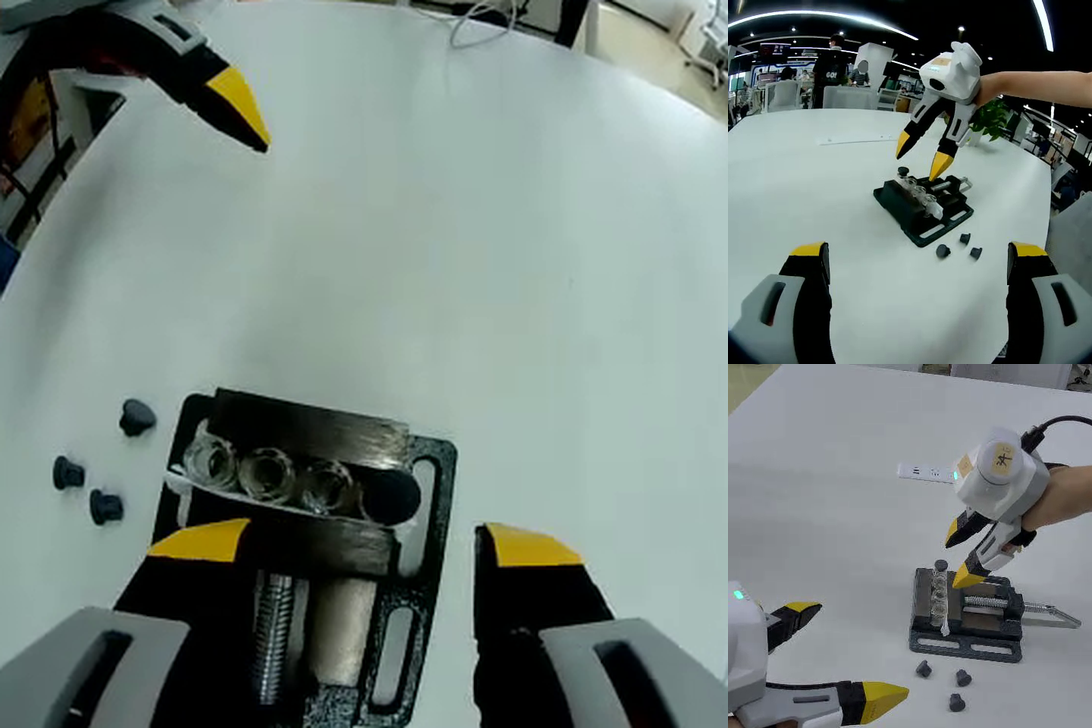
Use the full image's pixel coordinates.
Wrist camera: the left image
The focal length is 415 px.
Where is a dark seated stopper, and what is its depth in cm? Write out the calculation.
Location: (392, 502)
Opposite edges: (362, 497), (420, 497)
Size in the image = 420 - 362 = 58 px
True size: about 1.9 cm
Distance from the camera = focal length * true size / size in the image = 415 * 1.9 / 58 = 13.6 cm
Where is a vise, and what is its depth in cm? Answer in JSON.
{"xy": [298, 423], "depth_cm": 15.7}
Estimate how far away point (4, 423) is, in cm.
18.7
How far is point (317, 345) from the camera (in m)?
0.218
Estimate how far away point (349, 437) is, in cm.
15.5
